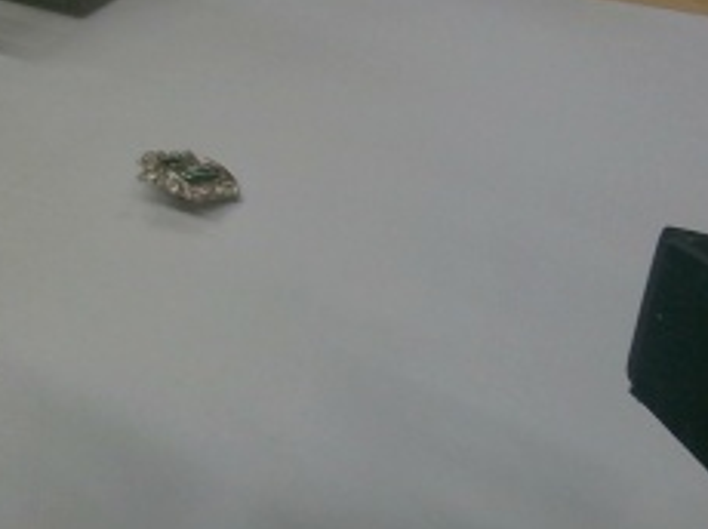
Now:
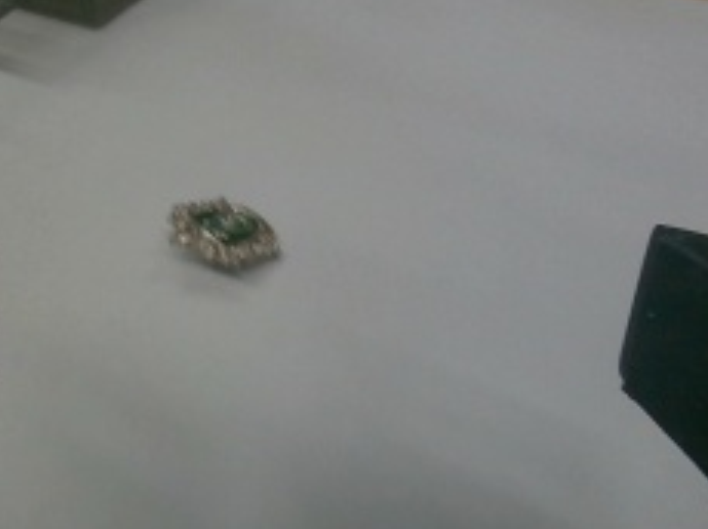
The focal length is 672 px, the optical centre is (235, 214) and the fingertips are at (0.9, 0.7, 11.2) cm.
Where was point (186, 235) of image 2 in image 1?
[154, 173]
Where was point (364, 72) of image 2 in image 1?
[327, 56]
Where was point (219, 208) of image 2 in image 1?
[186, 157]
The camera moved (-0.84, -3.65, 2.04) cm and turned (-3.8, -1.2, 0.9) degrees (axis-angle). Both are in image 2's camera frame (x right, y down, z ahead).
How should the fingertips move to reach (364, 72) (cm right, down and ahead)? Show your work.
Match in image 1: (327, 56)
Lens distortion: small
Without the rotation = (327, 56) rotated by (3.8, 1.2, -0.9) degrees = (340, 6)
Parallax in y = 6 - 72 = -66 px
Pixels from centre = 6 - 214 = -208 px
Depth = (focal length · move down - pixels from centre · move ahead) / parallax = (672 · (-3.65) - (-208) · 2.04) / (-66) = (-2452.8 - (-424.32)) / (-66) = -2028.48 / (-66) = 30.7 cm
Right of the camera = (x - centre x) · depth / focal length = (364 - 235) · 30.7 / 672 = 5.9 cm
Down from the camera = (y - centre y) · depth / focal length = (72 - 214) · 30.7 / 672 = -6.5 cm
Offset = (right, down, depth) - fingertips = (5.9, -6.5, 30.7) - (0.9, 0.7, 11.2) = (5.0, -7.2, 19.5) cm
Between the fingers? no
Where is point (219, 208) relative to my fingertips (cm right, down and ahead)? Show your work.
Match in image 1: (186, 157)
Lens distortion: small
Without the rotation = (186, 157) rotated by (3.8, 1.2, -0.9) degrees = (199, 113)
Parallax in y = 113 - 208 = -95 px
Pixels from centre = 113 - 214 = -101 px
Depth = (focal length · move down - pixels from centre · move ahead) / parallax = (672 · (-3.65) - (-101) · 2.04) / (-95) = (-2452.8 - (-206.04)) / (-95) = -2246.76 / (-95) = 23.7 cm
Right of the camera = (x - centre x) · depth / focal length = (219 - 235) · 23.7 / 672 = -0.6 cm
Down from the camera = (y - centre y) · depth / focal length = (208 - 214) · 23.7 / 672 = -0.2 cm
Offset = (right, down, depth) - fingertips = (-0.6, -0.2, 23.7) - (0.9, 0.7, 11.2) = (-1.5, -0.9, 12.5) cm
Between the fingers? no
